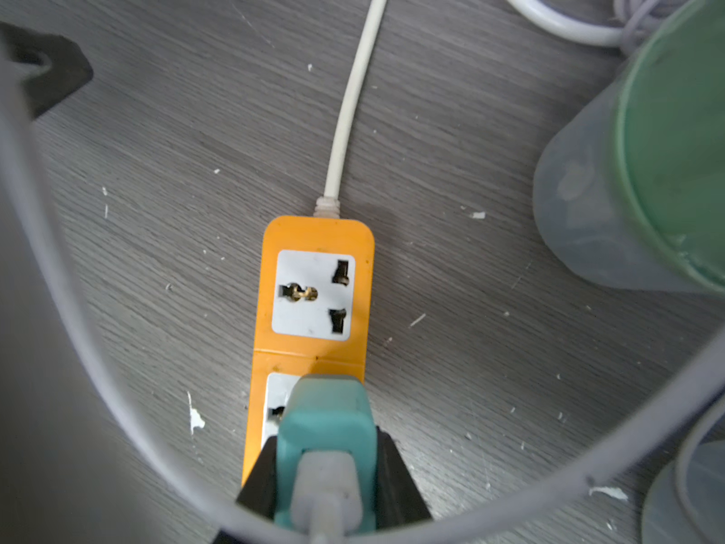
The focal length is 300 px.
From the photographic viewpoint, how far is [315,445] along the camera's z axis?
0.247ft

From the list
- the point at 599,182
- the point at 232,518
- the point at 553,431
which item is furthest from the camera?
the point at 553,431

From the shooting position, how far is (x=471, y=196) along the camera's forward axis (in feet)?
0.502

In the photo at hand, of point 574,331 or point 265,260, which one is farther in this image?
point 574,331

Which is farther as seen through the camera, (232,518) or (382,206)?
(382,206)

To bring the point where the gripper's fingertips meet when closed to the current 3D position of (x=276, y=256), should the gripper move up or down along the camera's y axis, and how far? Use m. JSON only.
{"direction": "up", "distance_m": 0.057}

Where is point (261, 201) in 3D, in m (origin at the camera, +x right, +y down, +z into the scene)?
(-0.053, -0.034, 0.154)

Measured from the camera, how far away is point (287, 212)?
0.154 meters

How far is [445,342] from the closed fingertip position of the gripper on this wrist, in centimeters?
7.7

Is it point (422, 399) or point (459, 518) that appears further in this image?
point (422, 399)

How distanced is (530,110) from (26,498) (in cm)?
32.7

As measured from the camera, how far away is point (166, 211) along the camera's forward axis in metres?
0.155

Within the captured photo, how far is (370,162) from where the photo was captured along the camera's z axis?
0.506 ft

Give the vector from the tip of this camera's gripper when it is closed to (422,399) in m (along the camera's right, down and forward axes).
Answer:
(0.037, 0.006, 0.056)

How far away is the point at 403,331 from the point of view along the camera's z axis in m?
0.151

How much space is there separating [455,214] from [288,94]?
10.3cm

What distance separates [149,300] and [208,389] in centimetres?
5.5

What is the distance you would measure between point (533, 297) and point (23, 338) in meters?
0.272

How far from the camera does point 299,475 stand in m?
0.067

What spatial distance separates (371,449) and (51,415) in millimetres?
193

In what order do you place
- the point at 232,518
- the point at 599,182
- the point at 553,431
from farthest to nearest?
the point at 553,431 > the point at 599,182 > the point at 232,518

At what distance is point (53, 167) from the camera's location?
0.516 ft

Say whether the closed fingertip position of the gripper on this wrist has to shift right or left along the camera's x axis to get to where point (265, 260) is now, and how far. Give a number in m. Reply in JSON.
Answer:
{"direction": "left", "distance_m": 0.030}

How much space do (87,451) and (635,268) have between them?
0.264m

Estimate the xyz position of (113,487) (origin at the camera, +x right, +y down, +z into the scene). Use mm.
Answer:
(-135, 108, 150)

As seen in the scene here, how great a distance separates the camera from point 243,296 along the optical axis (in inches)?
6.01

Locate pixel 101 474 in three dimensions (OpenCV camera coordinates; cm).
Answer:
(-14.2, 10.3, 15.0)
